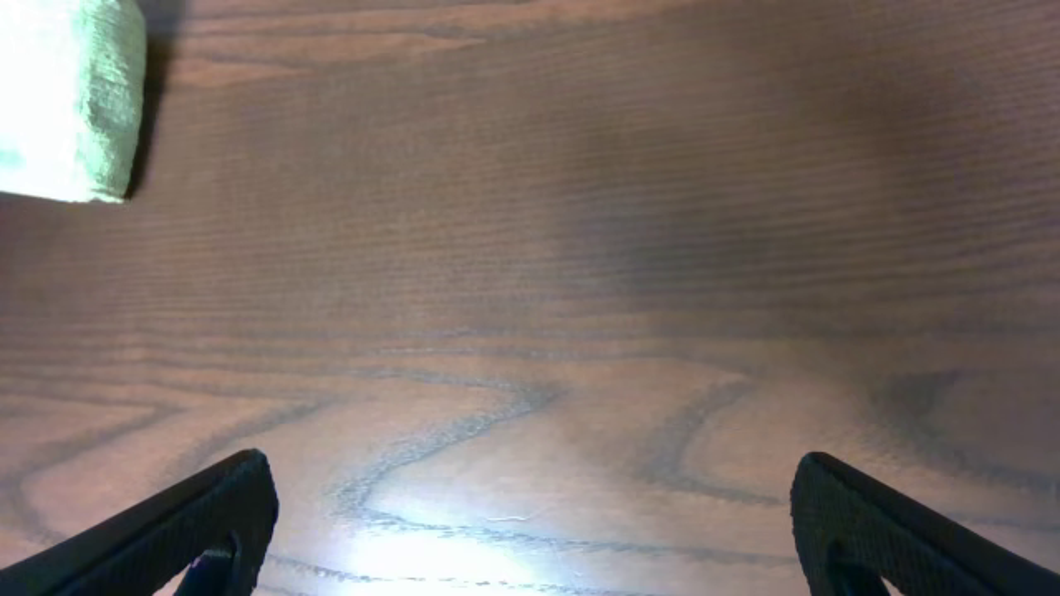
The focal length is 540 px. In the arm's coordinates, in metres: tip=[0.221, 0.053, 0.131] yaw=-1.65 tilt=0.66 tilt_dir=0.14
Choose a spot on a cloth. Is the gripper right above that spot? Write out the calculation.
Cloth: at (72, 40)
Spot straight below the gripper: (581, 445)
Gap right in the picture ≈ -0.248 m
Gap up in the picture ≈ 0.196 m
Picture right, in the arm's axes = (cos(yaw), sin(yaw)) = (cos(-1.65), sin(-1.65)) = (-0.079, -0.997)
Picture up, in the arm's axes = (-sin(yaw), cos(yaw)) = (0.997, -0.079)
Move = gap right × picture right + gap up × picture up = -0.248 × (-0.079, -0.997) + 0.196 × (0.997, -0.079) = (0.215, 0.232) m
Goal = tip + move = (0.221, 0.053) + (0.215, 0.232) = (0.436, 0.285) m
Length of the move = √(0.215² + 0.232²) = 0.316 m
Lined up (within 0.02 m)? 0.316 ≥ 0.02, so no
